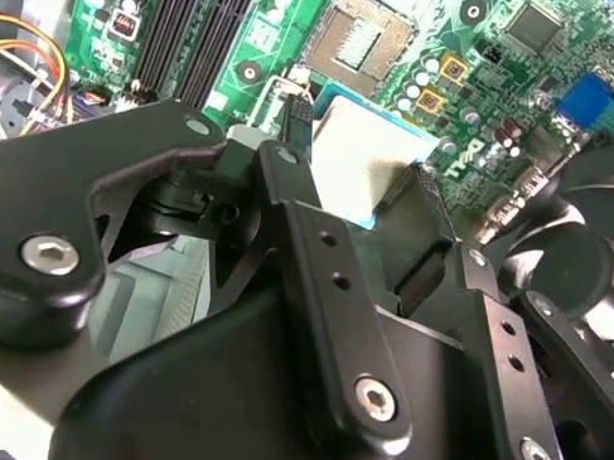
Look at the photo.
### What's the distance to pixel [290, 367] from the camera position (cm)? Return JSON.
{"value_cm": 7.2}

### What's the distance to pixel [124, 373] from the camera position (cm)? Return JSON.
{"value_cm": 6.0}

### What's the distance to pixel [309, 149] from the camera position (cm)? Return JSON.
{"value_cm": 12.8}

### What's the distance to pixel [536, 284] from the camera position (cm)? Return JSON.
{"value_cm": 20.4}

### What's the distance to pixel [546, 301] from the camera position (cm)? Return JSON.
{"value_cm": 12.6}

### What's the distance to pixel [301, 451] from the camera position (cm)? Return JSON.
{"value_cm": 6.2}

